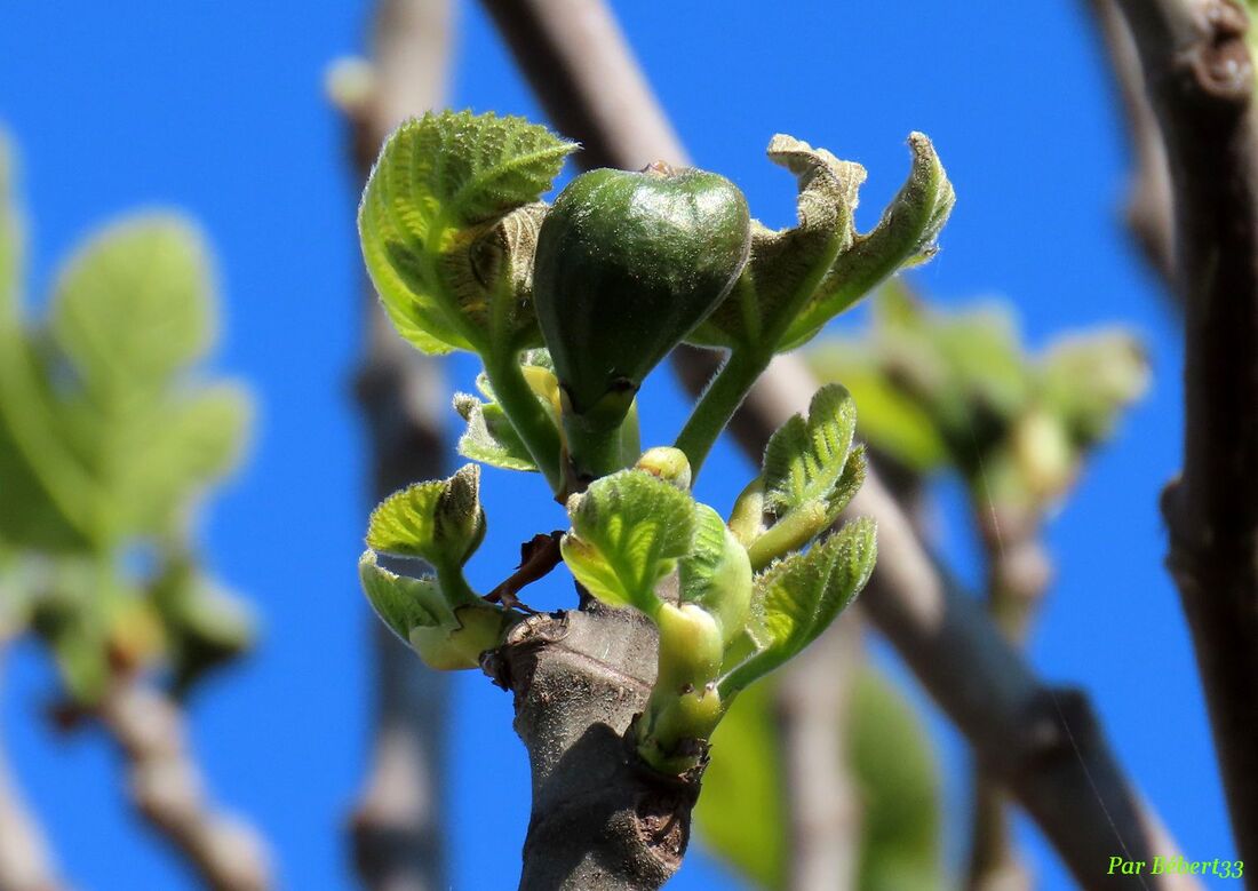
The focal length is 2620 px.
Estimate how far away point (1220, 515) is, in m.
0.355
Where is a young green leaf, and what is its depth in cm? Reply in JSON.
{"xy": [460, 228], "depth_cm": 31.3}
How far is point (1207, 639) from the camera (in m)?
0.361
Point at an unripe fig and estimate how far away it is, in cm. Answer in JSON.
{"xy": [631, 275], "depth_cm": 30.0}
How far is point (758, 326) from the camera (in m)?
0.321
